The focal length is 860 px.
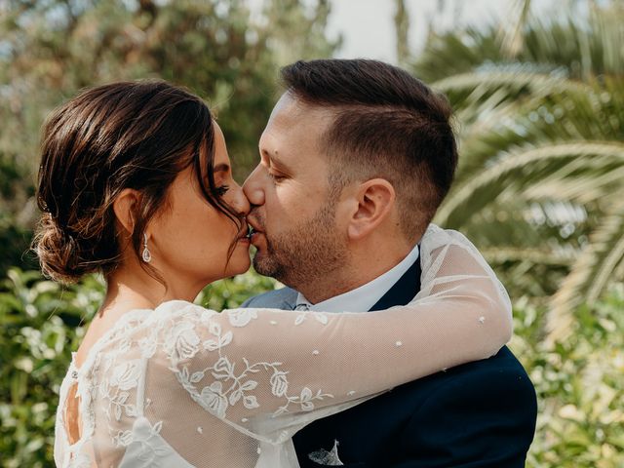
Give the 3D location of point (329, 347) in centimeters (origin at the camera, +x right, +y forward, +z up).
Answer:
(4, 206, -27)

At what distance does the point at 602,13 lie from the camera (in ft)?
28.6

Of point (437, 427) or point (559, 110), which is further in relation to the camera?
point (559, 110)

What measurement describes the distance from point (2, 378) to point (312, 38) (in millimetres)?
19295

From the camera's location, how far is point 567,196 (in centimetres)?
802

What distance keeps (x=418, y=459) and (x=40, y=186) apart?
1359 millimetres

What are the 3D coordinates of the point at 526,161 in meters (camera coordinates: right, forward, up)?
(2.05, 8.19, 0.69)

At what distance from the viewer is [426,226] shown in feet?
8.73

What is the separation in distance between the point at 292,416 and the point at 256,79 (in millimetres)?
19919

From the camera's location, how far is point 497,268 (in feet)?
32.9

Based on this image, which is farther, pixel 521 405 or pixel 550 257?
pixel 550 257

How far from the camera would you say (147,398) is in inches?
83.0

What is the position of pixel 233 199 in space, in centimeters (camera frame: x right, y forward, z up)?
(-24, 259, 10)

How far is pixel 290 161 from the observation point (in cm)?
257

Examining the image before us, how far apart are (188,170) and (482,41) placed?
24.3 feet

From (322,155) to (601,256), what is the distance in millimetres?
5219

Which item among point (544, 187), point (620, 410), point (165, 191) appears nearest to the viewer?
point (165, 191)

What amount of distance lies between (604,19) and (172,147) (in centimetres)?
723

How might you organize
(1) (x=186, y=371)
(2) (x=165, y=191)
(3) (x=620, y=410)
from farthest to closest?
(3) (x=620, y=410) > (2) (x=165, y=191) > (1) (x=186, y=371)

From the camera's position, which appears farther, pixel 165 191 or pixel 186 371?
pixel 165 191

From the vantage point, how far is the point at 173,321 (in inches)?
83.7

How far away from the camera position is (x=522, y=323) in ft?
13.6

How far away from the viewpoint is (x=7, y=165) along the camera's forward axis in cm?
1241
